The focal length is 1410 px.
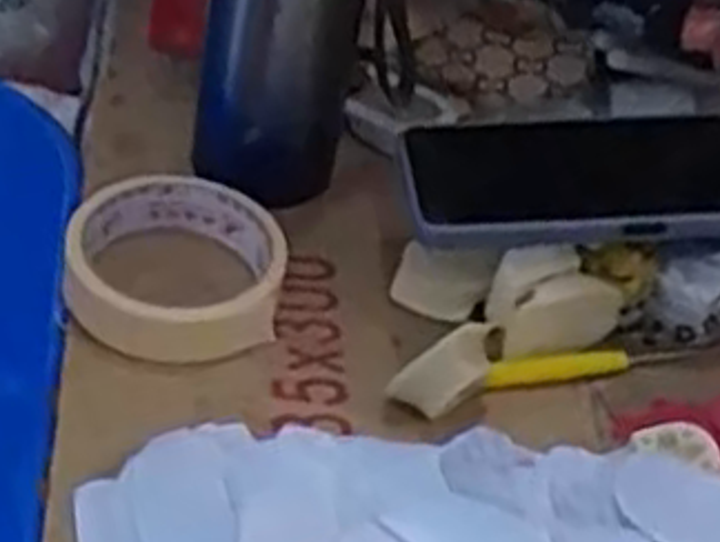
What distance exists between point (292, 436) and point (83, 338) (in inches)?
4.05

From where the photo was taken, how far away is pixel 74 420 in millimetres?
570

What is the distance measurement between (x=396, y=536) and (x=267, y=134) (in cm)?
23.6

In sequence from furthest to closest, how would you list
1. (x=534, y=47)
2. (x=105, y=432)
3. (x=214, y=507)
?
(x=534, y=47)
(x=105, y=432)
(x=214, y=507)

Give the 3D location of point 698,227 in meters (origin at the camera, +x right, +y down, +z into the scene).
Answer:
(0.143, -0.018, 0.598)

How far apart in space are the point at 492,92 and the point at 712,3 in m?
0.131

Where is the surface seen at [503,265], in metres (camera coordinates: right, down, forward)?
(0.059, -0.002, 0.583)

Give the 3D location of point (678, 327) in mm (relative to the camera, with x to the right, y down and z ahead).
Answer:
(138, 24, 615)

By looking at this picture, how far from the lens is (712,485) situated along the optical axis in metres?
0.533

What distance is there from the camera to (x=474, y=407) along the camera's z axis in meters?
0.588

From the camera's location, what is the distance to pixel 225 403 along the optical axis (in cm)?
58.1

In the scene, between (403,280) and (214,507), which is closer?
(214,507)

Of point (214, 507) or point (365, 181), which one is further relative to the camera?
point (365, 181)

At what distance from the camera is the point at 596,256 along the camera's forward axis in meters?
0.603

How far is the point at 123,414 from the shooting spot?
0.572 m

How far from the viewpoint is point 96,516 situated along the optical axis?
516mm

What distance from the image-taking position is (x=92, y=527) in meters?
0.514

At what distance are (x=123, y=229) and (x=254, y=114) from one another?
8.4cm

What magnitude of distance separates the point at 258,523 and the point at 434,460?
77 millimetres

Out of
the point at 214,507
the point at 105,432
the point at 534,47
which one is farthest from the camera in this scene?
the point at 534,47

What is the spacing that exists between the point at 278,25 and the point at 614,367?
21.0 centimetres

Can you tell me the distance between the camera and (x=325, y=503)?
49.0cm
